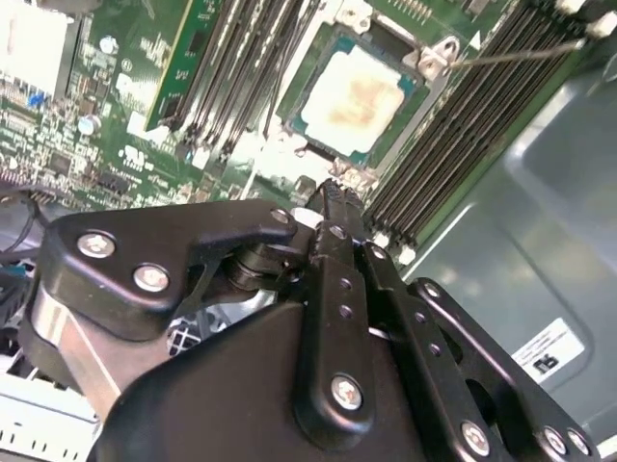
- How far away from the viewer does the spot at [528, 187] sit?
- 19.3cm.
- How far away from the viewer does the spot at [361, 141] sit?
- 20.7cm.
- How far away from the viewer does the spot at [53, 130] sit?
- 21.3cm.
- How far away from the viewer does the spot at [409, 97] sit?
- 19.8cm.
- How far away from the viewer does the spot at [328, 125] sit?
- 20.2cm.
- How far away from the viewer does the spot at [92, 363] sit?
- 6.3cm.
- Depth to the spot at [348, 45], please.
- 18.4cm.
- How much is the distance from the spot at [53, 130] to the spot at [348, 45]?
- 16.8cm.
